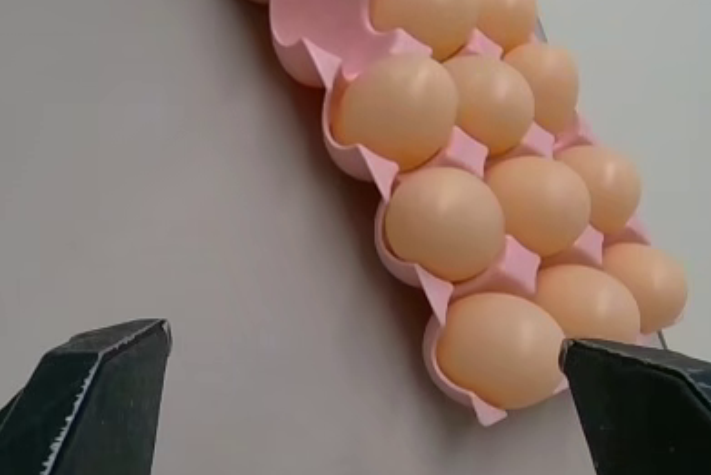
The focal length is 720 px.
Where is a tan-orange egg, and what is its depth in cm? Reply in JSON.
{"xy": [442, 221], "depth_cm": 24.4}
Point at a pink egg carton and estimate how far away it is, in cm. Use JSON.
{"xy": [324, 35], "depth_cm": 28.5}
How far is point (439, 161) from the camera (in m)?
0.264
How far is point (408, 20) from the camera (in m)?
0.282
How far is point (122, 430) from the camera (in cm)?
8.1
